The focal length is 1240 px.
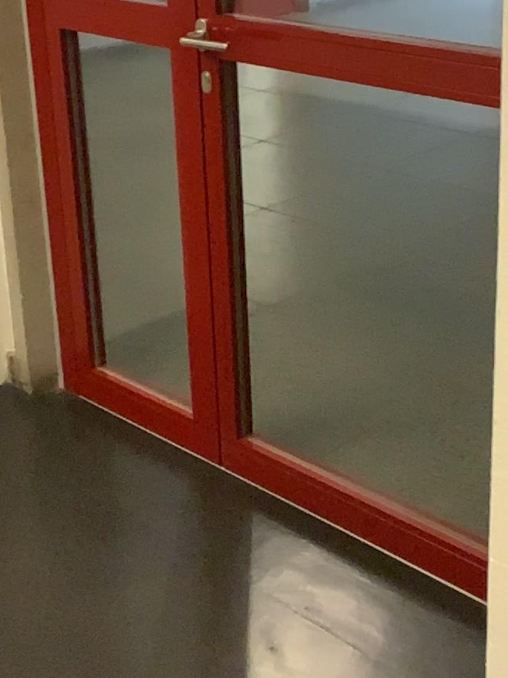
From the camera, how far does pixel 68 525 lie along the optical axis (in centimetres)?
282

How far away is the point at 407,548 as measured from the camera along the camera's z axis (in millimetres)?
2578

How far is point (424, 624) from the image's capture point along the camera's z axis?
244 centimetres

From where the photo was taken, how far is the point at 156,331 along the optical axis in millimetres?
3736

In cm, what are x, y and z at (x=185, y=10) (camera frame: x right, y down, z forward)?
(-15, -69, 256)

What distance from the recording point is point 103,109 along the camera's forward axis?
3513 mm

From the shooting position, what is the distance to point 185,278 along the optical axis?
2.81 meters

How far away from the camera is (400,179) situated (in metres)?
4.90

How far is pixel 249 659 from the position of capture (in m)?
2.38

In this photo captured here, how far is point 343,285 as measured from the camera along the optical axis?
13.1ft
